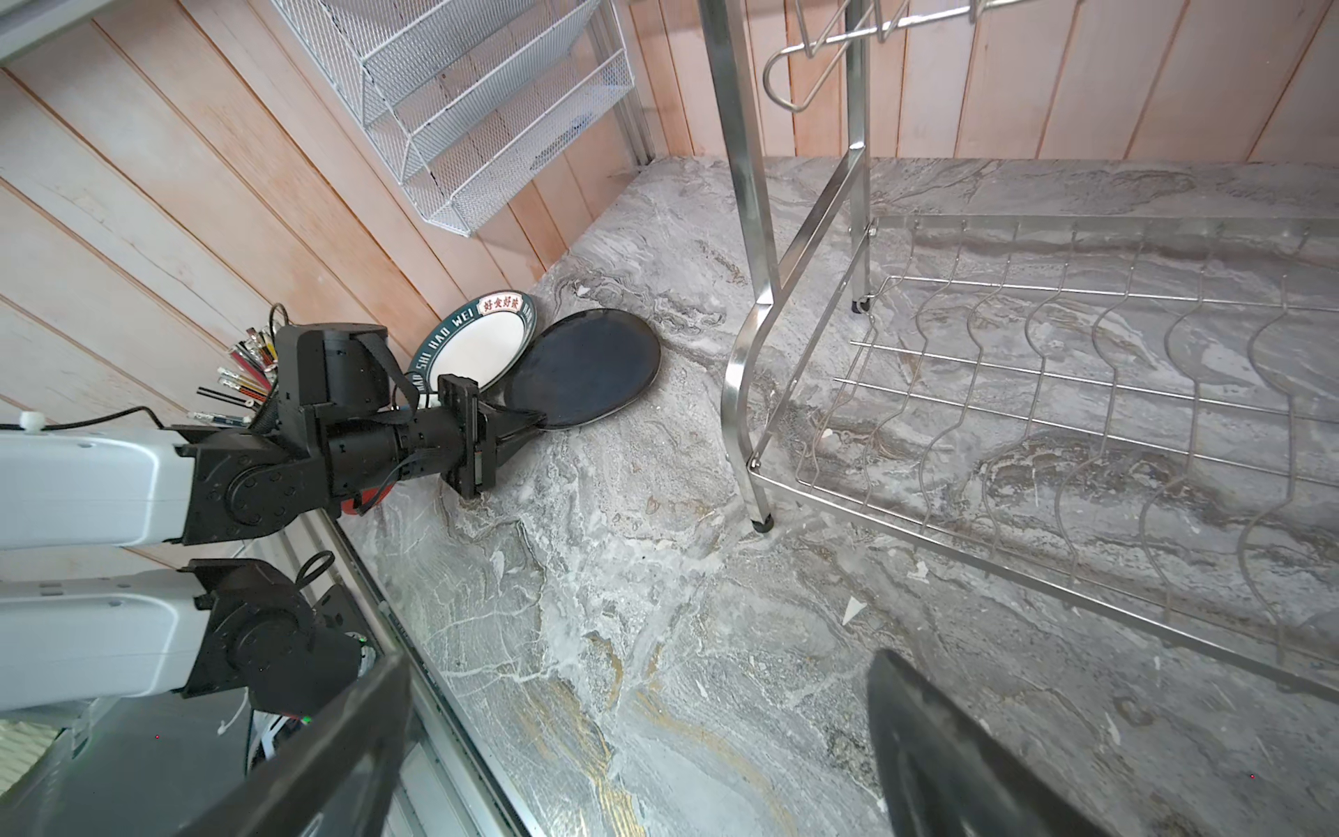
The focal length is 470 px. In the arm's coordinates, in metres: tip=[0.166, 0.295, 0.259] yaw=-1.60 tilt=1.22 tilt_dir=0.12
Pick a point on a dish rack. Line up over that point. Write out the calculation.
Dish rack: at (1076, 416)
Spot straight below the gripper: (794, 789)
Offset right in the picture ≈ 0.236 m
Offset up in the picture ≈ 0.185 m
Picture right, in the arm's axes = (cos(yaw), sin(yaw)) = (cos(-1.60), sin(-1.60)) = (-0.029, -1.000)
Picture up, in the arm's axes = (-sin(yaw), cos(yaw)) = (1.000, -0.029)
Move = offset right · picture right + offset up · picture up = 0.236 · (-0.029, -1.000) + 0.185 · (1.000, -0.029) = (0.178, -0.241) m
Target = tip + move = (0.166, 0.295) + (0.178, -0.241) = (0.344, 0.054) m
Length of the move = √(0.178² + (-0.241)²) = 0.300 m
Lined up before moving (within 0.02 m)? 0.300 ≥ 0.02, so no
